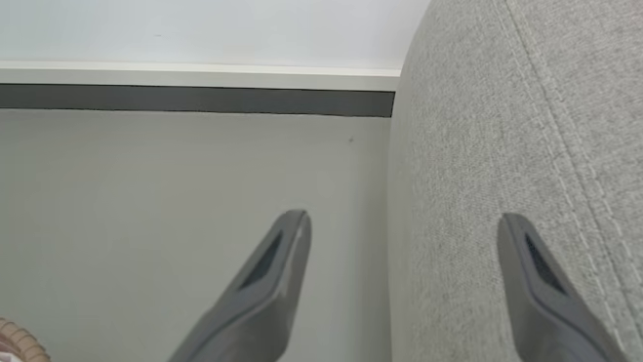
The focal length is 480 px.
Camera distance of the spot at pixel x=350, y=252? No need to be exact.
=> 51 cm
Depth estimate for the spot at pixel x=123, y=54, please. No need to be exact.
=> 62 cm
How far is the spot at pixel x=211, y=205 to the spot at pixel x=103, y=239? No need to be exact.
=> 11 cm
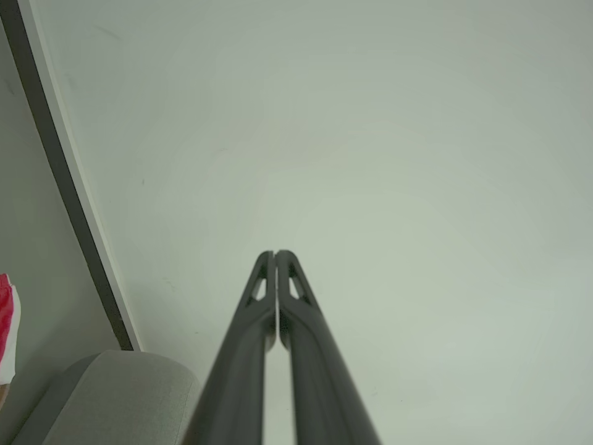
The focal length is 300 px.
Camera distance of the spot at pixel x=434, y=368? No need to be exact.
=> 97 cm
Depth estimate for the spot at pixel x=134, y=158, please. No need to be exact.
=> 62 cm
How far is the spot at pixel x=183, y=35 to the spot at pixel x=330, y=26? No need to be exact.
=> 26 cm
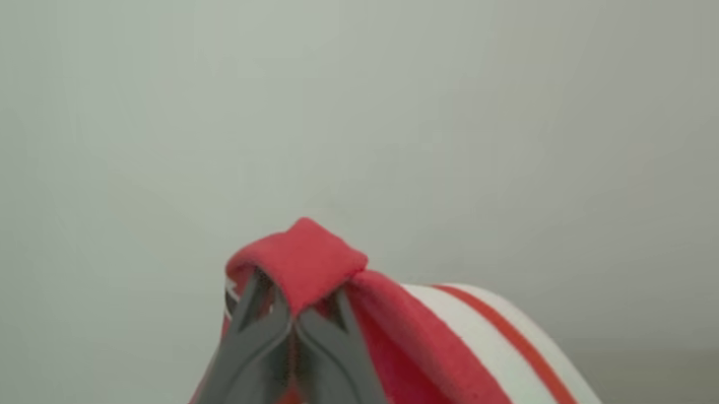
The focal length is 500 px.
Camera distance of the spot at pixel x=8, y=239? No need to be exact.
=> 65 cm
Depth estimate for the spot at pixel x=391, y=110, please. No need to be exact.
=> 66 cm
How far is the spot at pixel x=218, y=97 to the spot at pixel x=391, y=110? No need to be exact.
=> 23 cm
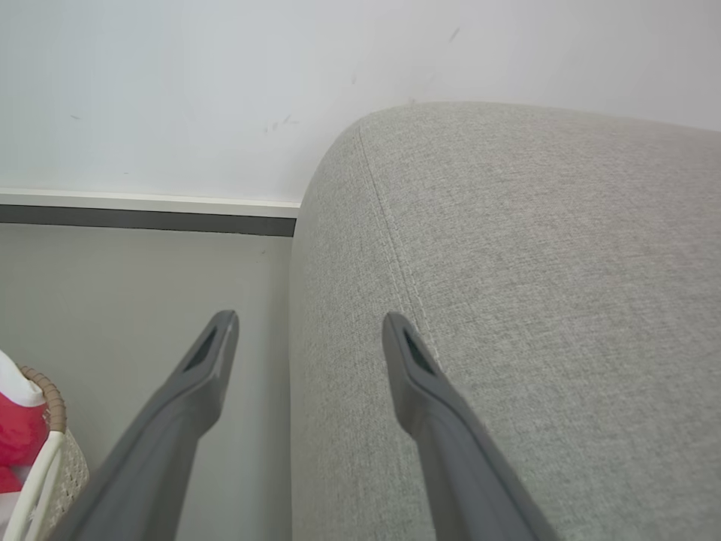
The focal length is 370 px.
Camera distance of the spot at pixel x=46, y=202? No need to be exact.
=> 55 cm
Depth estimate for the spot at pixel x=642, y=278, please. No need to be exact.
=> 17 cm
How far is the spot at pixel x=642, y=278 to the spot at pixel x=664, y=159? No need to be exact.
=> 13 cm
